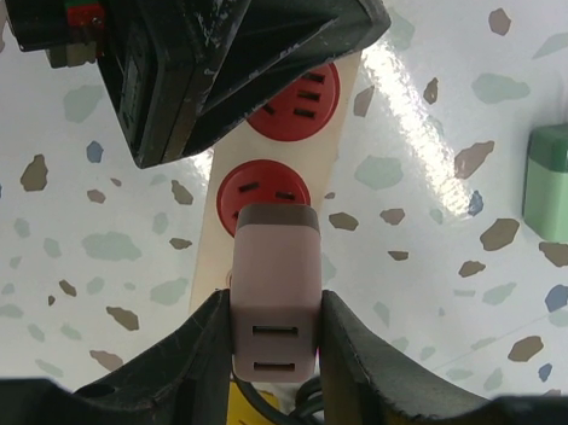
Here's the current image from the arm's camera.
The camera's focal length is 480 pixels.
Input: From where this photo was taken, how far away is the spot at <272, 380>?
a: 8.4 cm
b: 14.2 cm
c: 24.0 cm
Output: b
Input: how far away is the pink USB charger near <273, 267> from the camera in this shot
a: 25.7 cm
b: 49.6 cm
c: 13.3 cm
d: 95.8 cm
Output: c
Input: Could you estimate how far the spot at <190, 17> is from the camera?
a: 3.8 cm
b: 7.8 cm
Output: b
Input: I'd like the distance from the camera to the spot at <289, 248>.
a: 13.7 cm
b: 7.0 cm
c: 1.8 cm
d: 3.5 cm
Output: a
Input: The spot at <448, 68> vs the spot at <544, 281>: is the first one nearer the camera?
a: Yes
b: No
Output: a
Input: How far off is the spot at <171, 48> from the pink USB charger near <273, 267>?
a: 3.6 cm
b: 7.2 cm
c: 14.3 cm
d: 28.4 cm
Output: b
